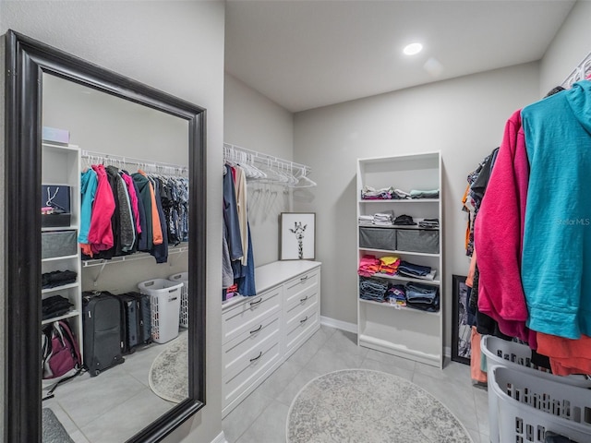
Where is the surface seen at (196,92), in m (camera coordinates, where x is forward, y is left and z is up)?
(1.45, 0.55, 0.72)

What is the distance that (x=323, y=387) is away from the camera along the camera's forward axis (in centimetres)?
216

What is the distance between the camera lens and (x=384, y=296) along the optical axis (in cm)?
271

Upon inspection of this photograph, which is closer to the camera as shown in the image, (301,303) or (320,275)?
(301,303)

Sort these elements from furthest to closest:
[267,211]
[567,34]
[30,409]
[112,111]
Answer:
[267,211] → [567,34] → [112,111] → [30,409]

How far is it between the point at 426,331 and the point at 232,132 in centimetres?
288

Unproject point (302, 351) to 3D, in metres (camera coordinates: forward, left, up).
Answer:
(2.73, -0.07, -1.36)

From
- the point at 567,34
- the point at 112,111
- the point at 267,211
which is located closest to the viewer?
the point at 112,111

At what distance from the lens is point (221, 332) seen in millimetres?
1635

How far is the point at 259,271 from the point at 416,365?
1.78 meters

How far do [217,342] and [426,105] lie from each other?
9.53 ft

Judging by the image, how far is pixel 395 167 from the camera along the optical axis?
2.85 metres

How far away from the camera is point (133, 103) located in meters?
1.18

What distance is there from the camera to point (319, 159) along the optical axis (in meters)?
3.35

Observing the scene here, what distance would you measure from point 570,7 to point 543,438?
2.46m

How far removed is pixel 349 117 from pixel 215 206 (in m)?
2.25

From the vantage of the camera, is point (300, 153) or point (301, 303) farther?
point (300, 153)

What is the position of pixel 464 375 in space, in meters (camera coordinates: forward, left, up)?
(2.35, -1.52, -1.39)

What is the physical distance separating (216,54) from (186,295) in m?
1.41

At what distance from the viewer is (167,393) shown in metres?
1.34

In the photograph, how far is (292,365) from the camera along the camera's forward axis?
2477 millimetres

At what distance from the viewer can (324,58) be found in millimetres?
2248
